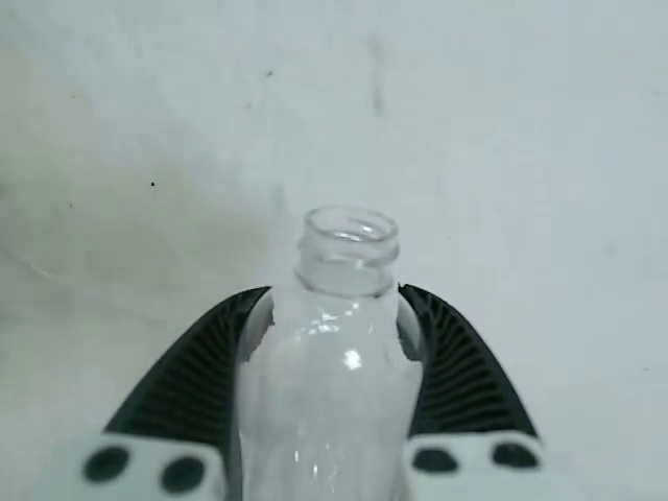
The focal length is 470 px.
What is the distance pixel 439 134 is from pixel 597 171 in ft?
0.213

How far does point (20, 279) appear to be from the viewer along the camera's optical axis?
164 mm

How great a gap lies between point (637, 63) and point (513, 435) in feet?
0.535

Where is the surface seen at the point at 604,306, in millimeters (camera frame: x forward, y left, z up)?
(195, -108, -23)

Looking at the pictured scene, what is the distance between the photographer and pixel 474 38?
16.8 cm

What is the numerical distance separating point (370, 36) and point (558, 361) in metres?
0.150

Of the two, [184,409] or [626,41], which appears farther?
[626,41]

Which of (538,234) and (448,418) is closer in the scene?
(448,418)

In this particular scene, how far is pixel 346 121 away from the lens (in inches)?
6.58

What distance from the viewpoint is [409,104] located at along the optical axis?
0.553 feet

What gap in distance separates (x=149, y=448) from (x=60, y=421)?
13.1 centimetres

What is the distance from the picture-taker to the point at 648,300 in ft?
0.647

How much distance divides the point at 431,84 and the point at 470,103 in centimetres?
1.6

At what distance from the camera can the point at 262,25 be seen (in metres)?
0.158

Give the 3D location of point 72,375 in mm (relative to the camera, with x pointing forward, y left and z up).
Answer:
(173, 100, -46)

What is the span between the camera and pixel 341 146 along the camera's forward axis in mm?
169

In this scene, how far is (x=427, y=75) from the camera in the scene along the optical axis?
0.168m

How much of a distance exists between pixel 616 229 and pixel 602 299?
2.9 cm

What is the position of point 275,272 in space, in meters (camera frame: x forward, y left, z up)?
(0.175, 0.026, -0.008)

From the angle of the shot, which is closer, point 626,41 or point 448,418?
point 448,418

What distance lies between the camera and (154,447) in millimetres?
75
